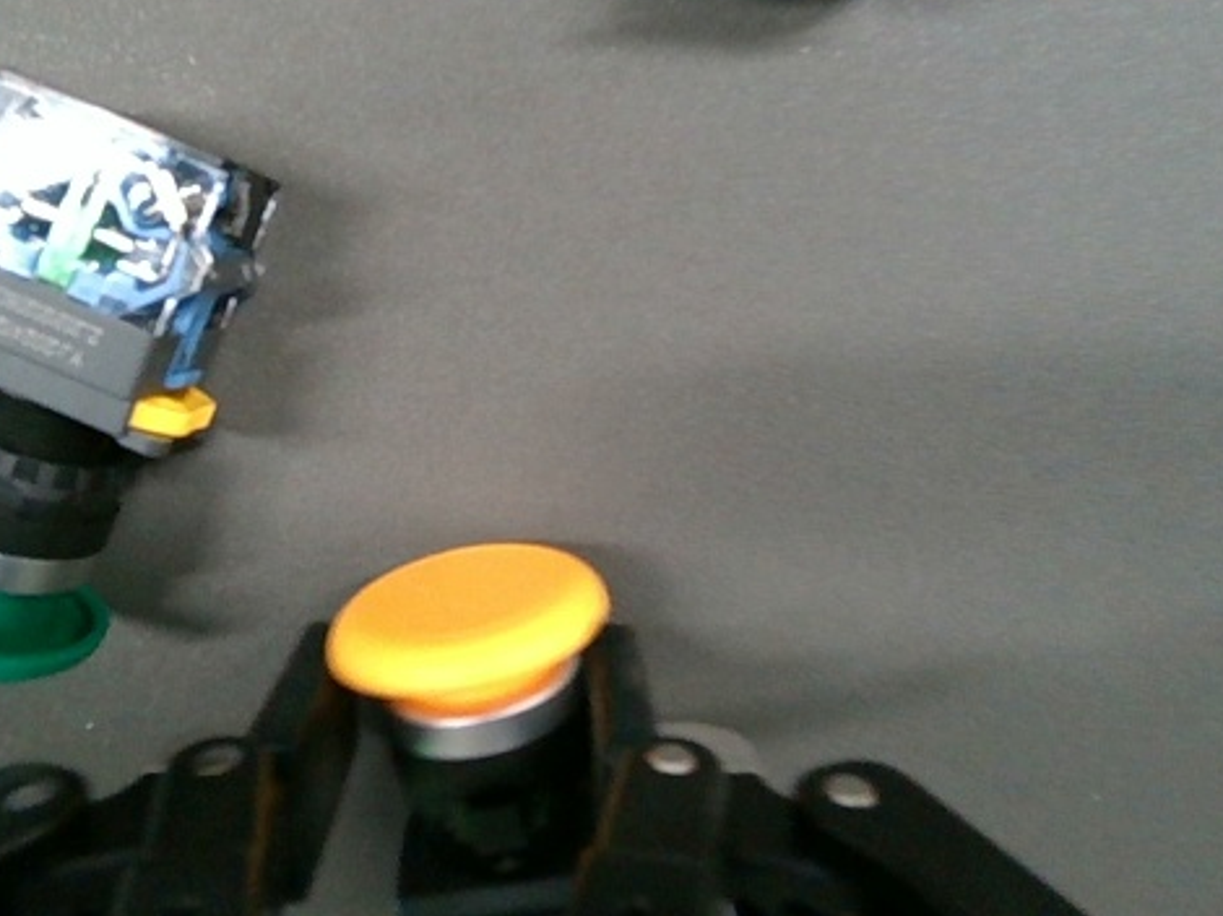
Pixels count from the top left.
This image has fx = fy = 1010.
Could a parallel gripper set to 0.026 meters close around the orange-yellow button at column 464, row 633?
No

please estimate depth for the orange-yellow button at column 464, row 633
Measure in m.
~0.137 meters

